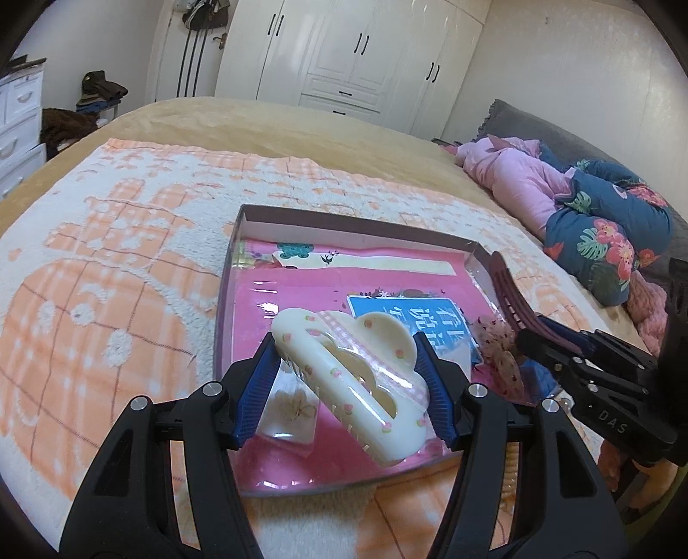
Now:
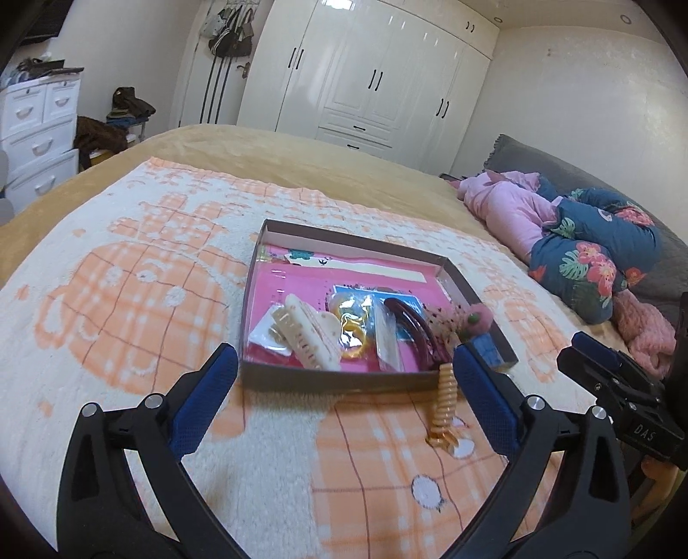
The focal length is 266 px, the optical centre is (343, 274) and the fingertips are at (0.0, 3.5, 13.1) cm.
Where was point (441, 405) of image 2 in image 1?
[508, 471]
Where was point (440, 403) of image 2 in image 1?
[507, 469]
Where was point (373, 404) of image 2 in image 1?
[423, 479]
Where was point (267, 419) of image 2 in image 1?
[284, 534]
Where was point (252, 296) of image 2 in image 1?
[229, 331]
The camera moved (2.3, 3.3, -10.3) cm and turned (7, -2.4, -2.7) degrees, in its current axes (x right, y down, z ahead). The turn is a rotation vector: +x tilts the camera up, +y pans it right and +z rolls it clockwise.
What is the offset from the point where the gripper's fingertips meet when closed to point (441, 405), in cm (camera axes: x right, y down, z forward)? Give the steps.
Match in image 1: (508, 471)
Lens distortion: too large to triangulate
Depth: about 19.2 cm
Right of the camera: about 8.2 cm
Down from the camera: about 11.0 cm
Offset = (right, down, depth) - fingertips = (8.2, 11.0, 19.2) - (0.0, 3.5, 13.1) = (8.2, 7.5, 6.1) cm
If I closed now, would that point be between the fingertips? no
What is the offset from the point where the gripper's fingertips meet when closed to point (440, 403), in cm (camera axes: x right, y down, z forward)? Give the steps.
Match in image 1: (507, 469)
Lens distortion: too large to triangulate
Depth: about 19.3 cm
Right of the camera: about 8.1 cm
Down from the camera: about 10.9 cm
Offset = (right, down, depth) - fingertips = (8.1, 10.9, 19.3) - (0.0, 3.5, 13.1) = (8.1, 7.4, 6.2) cm
If I closed now, would that point be between the fingertips? no
